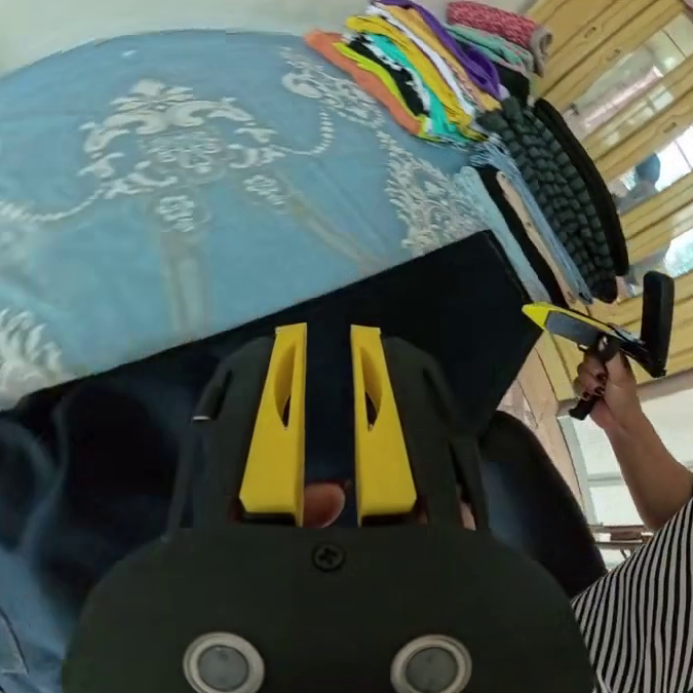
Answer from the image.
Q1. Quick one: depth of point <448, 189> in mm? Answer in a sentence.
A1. Relative to the camera, point <448, 189> sits at a depth of 503 millimetres.

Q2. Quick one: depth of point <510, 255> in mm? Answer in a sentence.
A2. Relative to the camera, point <510, 255> sits at a depth of 526 millimetres.

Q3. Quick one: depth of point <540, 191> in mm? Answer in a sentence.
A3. Relative to the camera, point <540, 191> sits at a depth of 414 millimetres.

